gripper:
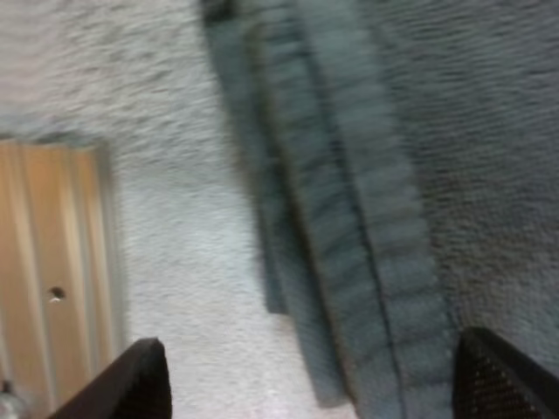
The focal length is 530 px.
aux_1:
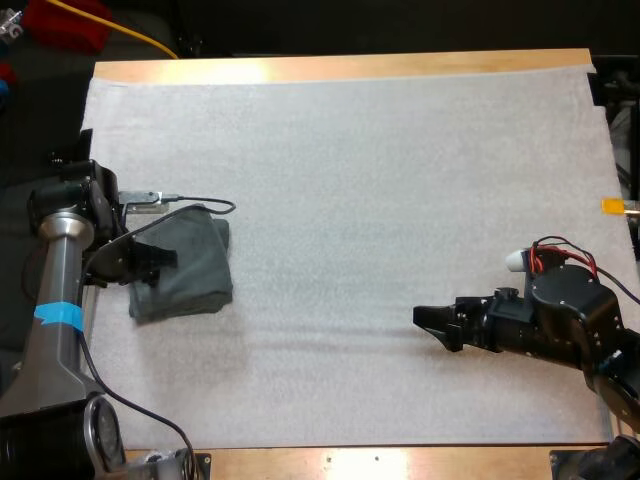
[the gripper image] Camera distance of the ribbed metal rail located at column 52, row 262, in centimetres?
21.0 cm

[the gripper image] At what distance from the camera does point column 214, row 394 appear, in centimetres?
24.6 cm

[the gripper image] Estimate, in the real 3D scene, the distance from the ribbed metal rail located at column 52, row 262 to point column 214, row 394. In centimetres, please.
9.3 cm

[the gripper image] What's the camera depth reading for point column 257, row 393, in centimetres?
24.3 cm

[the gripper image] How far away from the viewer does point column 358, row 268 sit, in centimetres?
14.1 cm

